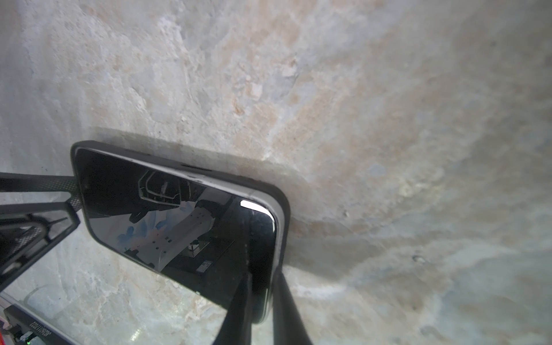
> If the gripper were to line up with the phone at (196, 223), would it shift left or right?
left
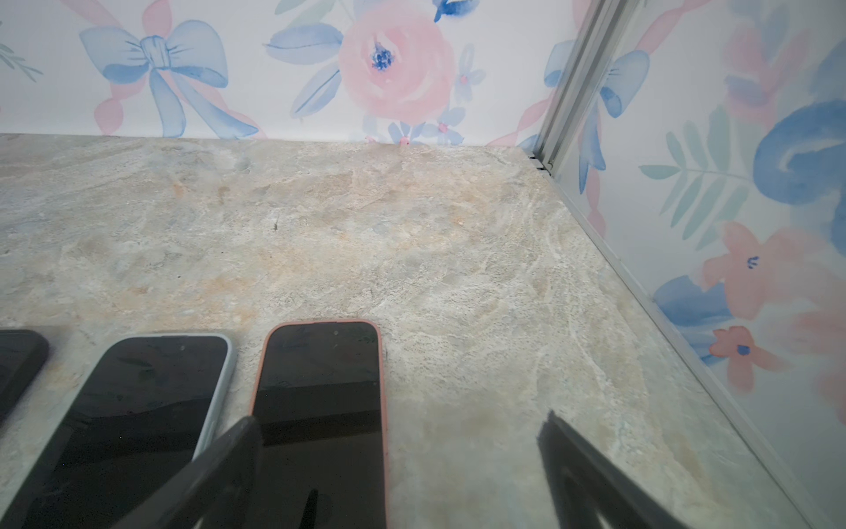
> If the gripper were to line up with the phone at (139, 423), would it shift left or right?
left
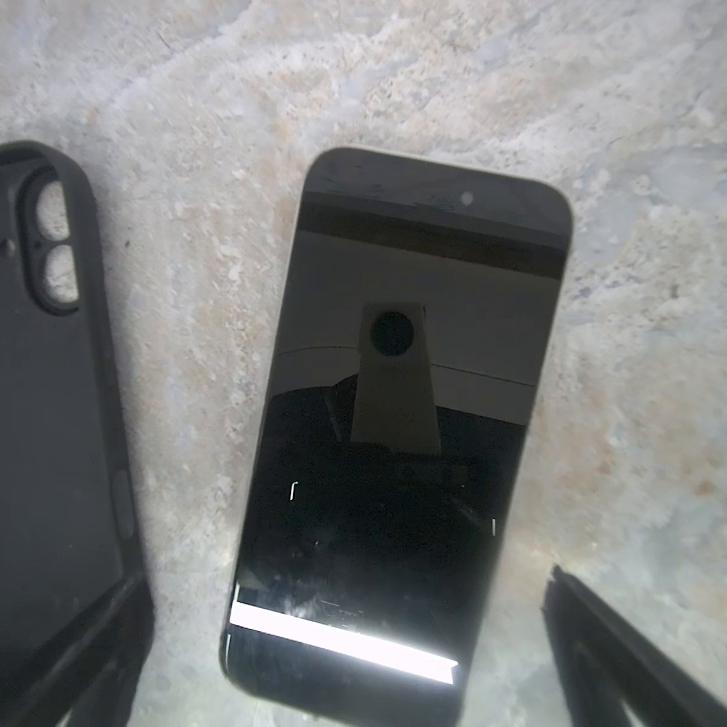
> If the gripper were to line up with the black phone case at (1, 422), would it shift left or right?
left
